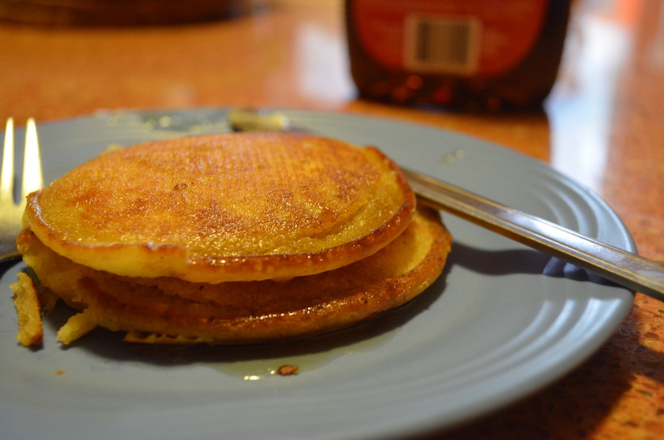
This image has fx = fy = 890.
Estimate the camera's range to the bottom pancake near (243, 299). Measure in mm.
218mm from the camera.

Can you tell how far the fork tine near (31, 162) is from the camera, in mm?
Somewhere near 288mm.

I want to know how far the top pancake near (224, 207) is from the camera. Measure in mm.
Approximately 227mm.

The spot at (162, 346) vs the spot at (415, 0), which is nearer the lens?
The spot at (162, 346) is nearer.

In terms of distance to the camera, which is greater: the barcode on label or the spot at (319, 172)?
The barcode on label.

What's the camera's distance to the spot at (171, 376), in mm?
The camera is 205mm from the spot at (171, 376).

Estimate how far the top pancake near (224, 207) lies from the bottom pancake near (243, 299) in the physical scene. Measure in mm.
roughly 25mm

